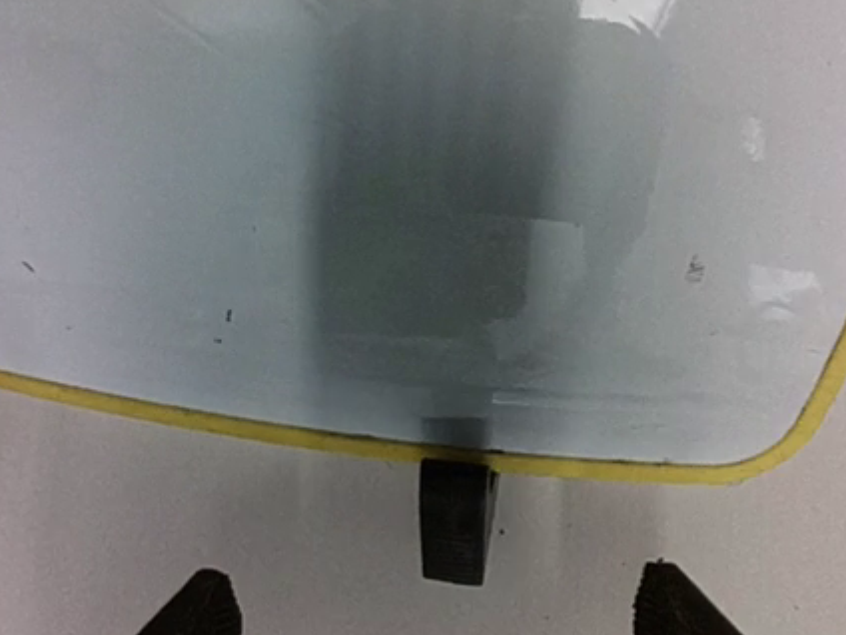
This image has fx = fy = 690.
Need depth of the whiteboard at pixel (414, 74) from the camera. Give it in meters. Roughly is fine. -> It's roughly 0.09 m from the lens.
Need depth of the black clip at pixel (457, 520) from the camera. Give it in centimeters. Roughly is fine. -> Somewhere near 13 cm.
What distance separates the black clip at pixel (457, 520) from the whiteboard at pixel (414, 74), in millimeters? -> It comes to 86 mm.
